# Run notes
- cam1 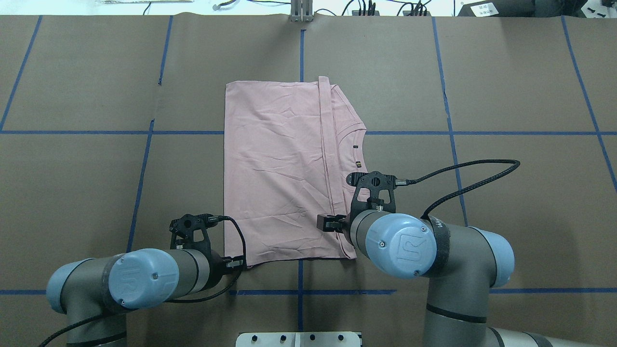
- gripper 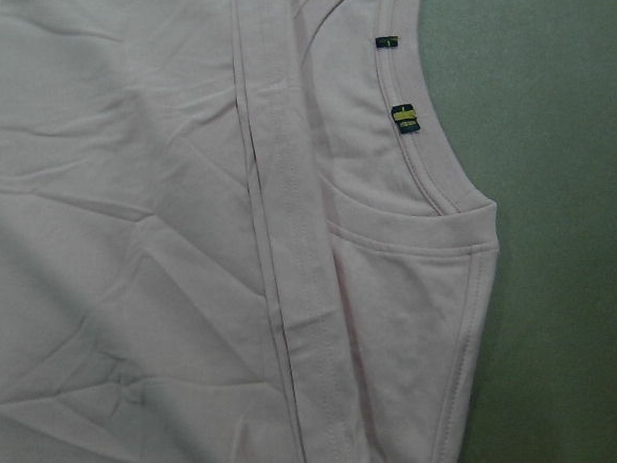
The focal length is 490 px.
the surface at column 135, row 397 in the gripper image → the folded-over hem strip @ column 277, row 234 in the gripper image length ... 10.4 cm
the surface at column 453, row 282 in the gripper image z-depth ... 23.7 cm
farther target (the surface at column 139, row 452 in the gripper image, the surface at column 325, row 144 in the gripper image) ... The surface at column 325, row 144 in the gripper image
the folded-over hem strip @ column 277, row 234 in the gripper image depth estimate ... 25.2 cm
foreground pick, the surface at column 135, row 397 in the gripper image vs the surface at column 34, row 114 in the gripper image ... The surface at column 135, row 397 in the gripper image
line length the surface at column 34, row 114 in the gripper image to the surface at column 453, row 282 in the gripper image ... 25.7 cm
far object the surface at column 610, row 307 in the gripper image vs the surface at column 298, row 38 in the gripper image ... The surface at column 298, row 38 in the gripper image
